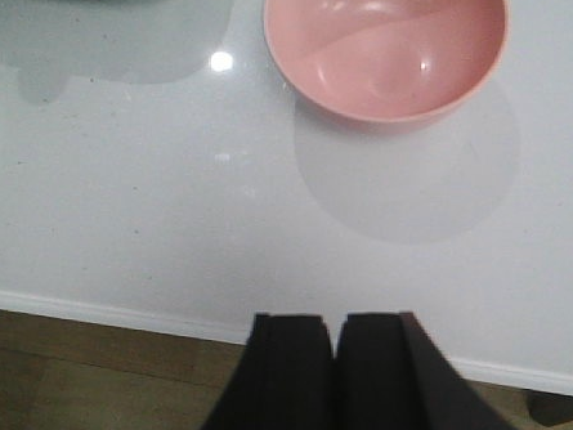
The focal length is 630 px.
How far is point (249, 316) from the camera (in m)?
0.346
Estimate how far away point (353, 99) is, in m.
0.383
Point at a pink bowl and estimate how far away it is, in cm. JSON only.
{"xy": [385, 12], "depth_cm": 40.3}
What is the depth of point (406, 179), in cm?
37.5
